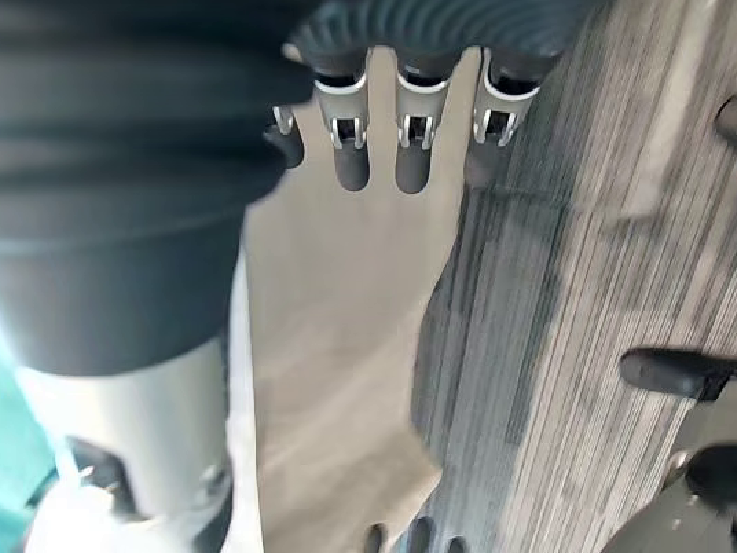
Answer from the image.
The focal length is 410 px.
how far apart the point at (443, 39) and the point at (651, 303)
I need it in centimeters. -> 59
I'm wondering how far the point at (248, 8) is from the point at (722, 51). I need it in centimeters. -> 59
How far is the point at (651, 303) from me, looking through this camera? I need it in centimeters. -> 53
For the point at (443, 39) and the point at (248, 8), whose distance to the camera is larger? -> point at (443, 39)
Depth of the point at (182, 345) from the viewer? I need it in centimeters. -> 6
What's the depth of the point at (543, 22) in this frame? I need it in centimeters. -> 7
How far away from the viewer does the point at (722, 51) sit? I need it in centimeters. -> 43
